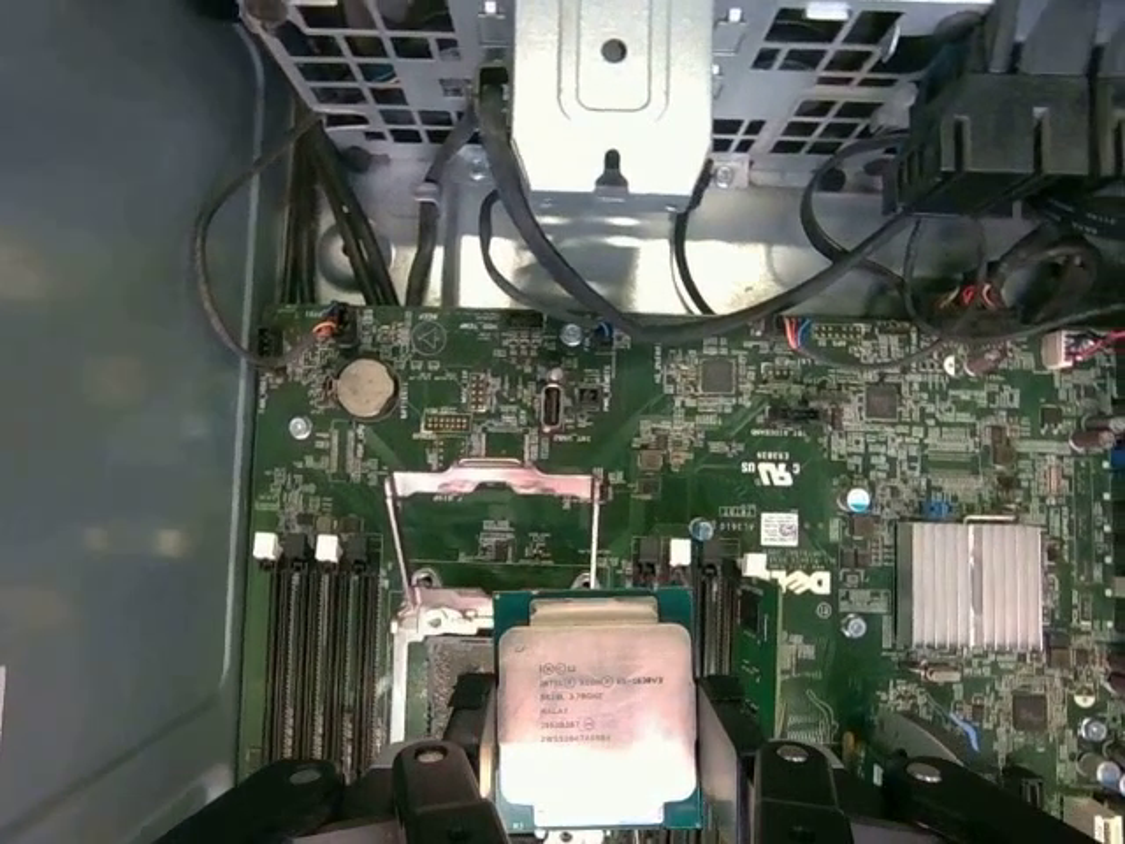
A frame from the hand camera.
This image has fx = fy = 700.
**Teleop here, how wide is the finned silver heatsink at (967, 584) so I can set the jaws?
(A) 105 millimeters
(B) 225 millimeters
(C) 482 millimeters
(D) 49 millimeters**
(D) 49 millimeters

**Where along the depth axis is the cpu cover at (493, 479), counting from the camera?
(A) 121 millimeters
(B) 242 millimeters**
(B) 242 millimeters

